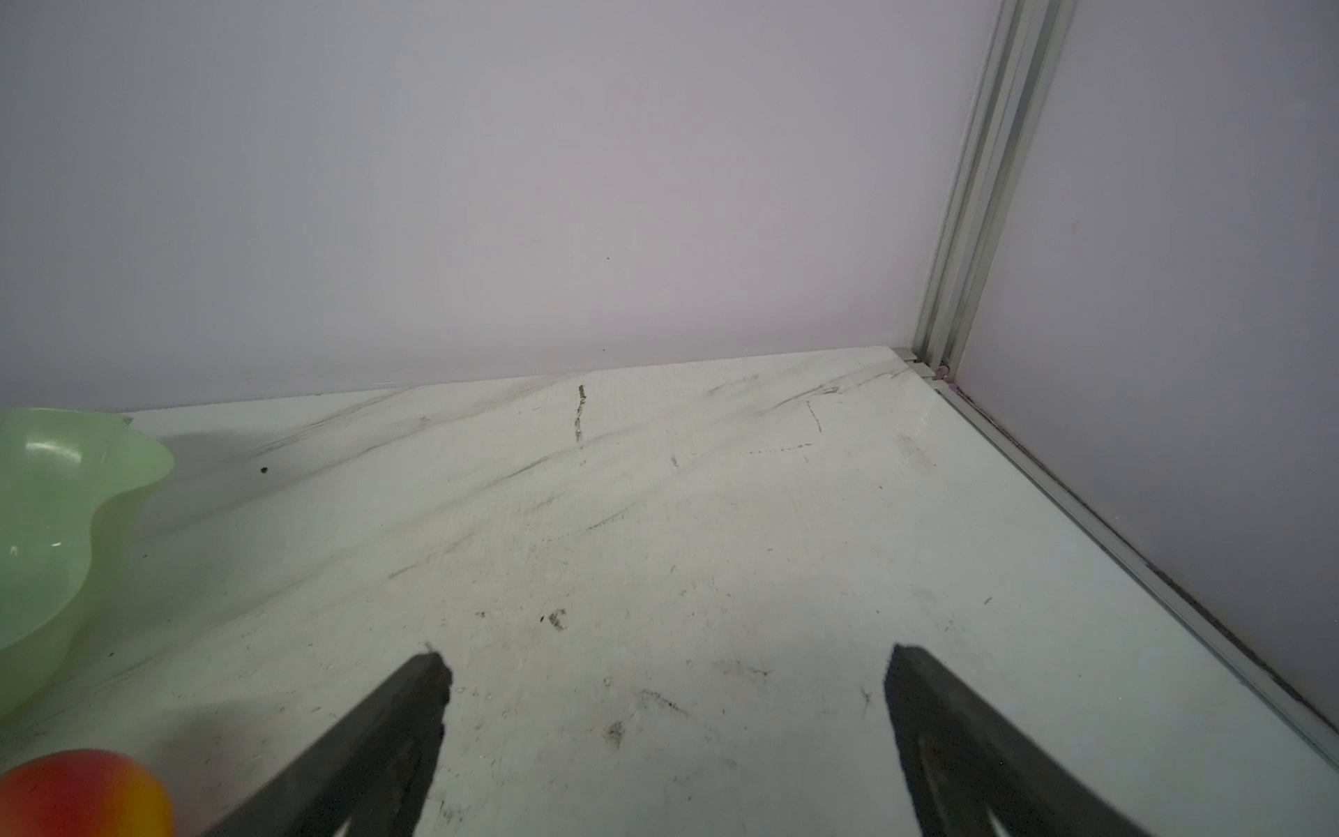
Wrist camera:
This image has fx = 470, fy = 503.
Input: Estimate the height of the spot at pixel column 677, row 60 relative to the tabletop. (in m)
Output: 0.207
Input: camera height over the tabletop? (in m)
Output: 0.201
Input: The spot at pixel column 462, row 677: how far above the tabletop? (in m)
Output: 0.000
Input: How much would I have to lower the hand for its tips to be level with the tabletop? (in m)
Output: 0.107
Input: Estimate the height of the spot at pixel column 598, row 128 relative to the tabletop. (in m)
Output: 0.169
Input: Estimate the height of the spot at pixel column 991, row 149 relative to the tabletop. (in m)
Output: 0.147
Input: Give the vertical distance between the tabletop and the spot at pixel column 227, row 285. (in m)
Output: 0.078
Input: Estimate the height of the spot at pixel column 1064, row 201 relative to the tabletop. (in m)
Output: 0.122
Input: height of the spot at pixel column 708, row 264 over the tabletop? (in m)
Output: 0.070
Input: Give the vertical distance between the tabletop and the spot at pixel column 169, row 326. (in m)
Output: 0.049
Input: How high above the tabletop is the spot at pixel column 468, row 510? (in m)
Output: 0.000
